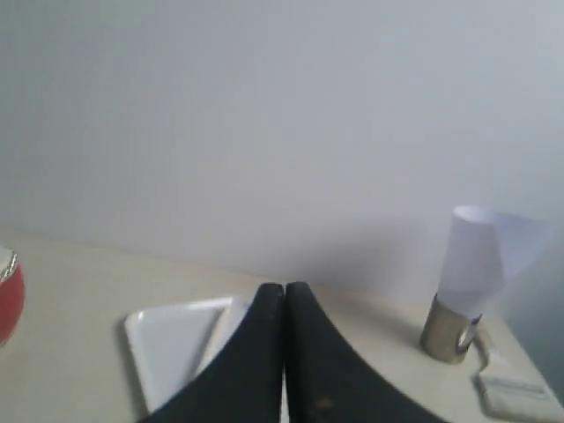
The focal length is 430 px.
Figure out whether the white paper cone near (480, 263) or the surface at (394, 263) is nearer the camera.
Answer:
The white paper cone near (480, 263).
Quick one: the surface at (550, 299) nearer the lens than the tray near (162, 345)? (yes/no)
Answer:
No.
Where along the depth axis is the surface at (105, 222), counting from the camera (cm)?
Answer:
Approx. 76.7 cm.
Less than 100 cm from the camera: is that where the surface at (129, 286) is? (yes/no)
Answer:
Yes.
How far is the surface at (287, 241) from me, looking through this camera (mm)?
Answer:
Approx. 750 mm.
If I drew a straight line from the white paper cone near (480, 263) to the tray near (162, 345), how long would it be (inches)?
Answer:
Approx. 17.0 in.
